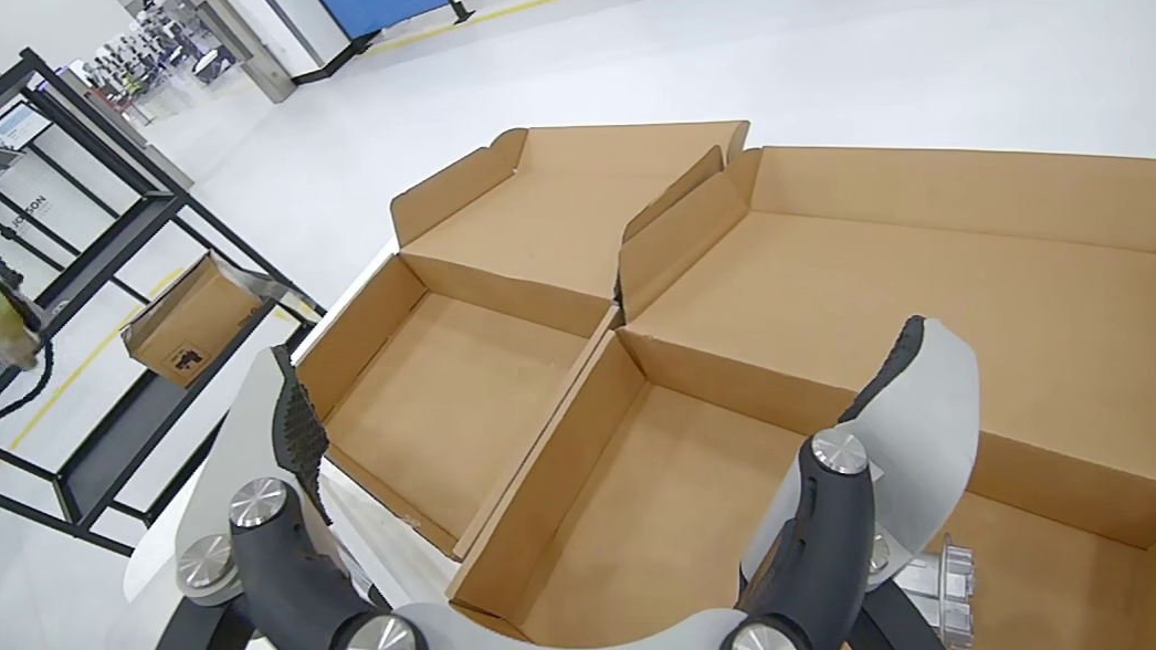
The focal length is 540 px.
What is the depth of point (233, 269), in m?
1.492
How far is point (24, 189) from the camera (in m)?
2.570
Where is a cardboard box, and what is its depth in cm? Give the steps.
Position in the image: (444, 368)
Endpoints: (359, 482), (596, 128)
Size in the image = √((596 − 359)² + (482 − 128)²) = 426 px
Real size ≈ 45.8 cm
Distance from the camera = focal length × real size / size in the image = 540 × 45.8 / 426 = 58.1 cm
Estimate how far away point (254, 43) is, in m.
3.797
